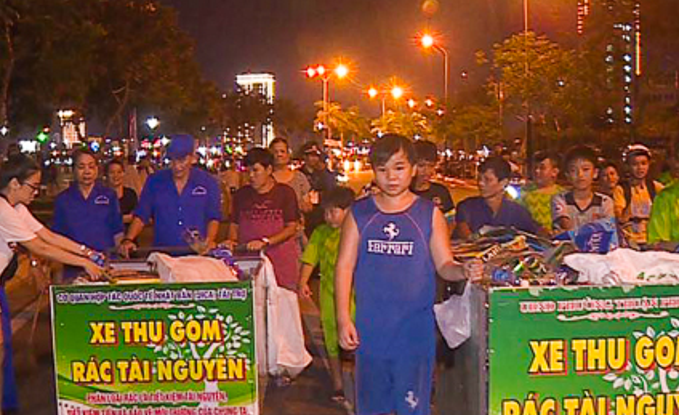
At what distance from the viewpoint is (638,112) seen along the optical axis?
3580 cm

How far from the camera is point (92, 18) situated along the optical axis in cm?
3473

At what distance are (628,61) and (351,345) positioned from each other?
3158 cm

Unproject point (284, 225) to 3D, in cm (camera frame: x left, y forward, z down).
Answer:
(47, 944, 15)

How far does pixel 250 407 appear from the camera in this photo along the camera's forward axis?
6.86m

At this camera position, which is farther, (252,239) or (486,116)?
(486,116)

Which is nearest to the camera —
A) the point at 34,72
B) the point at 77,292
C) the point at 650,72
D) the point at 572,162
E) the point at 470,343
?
the point at 470,343

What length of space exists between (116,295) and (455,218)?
122 inches

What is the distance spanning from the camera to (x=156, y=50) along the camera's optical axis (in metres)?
38.9

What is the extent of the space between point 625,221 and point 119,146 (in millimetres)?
40023

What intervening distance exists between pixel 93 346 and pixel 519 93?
3027 centimetres

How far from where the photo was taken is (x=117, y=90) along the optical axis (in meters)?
39.6

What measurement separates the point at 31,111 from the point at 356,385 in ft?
88.6

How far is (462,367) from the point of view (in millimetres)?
5935

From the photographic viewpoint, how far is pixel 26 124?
107 ft

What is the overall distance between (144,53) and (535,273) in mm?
34025

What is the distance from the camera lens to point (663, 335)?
211 inches

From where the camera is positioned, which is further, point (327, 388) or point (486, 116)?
point (486, 116)

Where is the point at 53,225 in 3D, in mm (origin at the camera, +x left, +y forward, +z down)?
(2335, 9155, 144)

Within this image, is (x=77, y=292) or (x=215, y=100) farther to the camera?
(x=215, y=100)

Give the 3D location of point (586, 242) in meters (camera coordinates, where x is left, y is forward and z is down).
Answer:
(-1.34, 6.06, 0.19)

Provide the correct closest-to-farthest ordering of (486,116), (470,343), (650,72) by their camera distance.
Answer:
(470,343)
(650,72)
(486,116)

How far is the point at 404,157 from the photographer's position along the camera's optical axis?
5768 mm
